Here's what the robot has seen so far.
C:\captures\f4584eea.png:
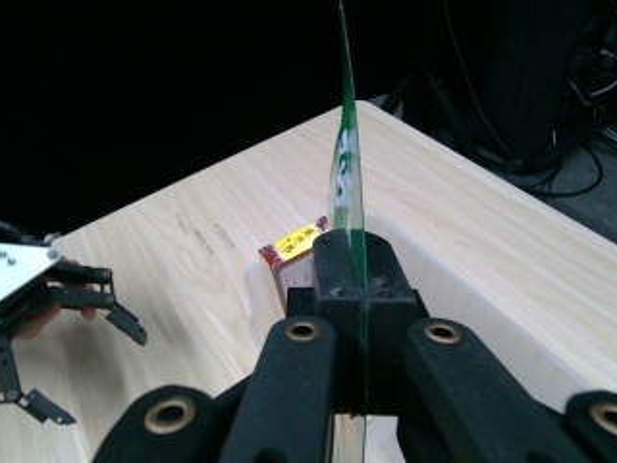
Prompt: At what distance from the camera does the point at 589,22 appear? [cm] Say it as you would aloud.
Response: one hundred twenty-seven centimetres

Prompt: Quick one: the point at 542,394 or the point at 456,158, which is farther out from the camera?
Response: the point at 456,158

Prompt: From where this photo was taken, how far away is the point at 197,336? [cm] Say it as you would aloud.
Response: forty-one centimetres

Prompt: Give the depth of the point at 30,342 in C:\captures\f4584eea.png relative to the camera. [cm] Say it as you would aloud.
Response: forty-three centimetres

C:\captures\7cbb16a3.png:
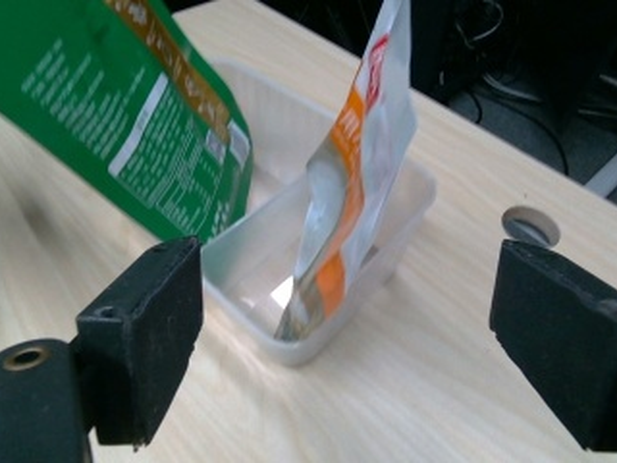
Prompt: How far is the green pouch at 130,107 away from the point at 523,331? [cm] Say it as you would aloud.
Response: twenty-four centimetres

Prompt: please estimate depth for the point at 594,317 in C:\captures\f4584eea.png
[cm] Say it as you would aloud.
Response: thirty-eight centimetres

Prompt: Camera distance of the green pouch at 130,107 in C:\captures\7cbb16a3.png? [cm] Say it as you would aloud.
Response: twenty-five centimetres

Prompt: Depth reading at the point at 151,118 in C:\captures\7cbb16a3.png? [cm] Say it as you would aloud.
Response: twenty-six centimetres

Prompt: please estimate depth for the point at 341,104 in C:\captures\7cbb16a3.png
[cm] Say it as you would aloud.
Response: forty-eight centimetres

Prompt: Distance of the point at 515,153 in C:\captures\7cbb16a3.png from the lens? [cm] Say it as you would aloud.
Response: forty-three centimetres

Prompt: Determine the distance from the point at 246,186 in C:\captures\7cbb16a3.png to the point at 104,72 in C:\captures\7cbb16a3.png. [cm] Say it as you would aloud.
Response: fifteen centimetres

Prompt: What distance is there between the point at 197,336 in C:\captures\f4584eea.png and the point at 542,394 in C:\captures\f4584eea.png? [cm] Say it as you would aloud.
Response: thirty centimetres

